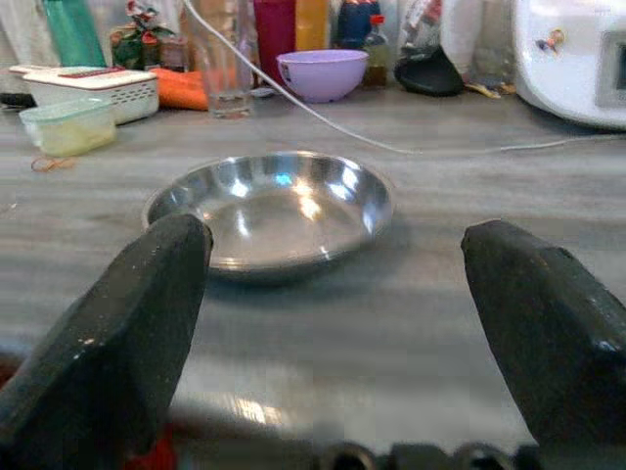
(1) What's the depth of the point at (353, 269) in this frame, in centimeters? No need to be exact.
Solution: 20 cm
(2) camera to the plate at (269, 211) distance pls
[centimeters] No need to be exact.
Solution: 26 cm
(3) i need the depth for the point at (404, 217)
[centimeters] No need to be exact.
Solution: 25 cm
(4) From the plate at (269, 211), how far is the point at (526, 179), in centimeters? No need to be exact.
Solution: 19 cm
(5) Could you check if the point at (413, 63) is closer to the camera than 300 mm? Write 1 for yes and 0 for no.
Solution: 0
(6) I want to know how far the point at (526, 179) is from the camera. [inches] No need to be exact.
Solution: 12 in
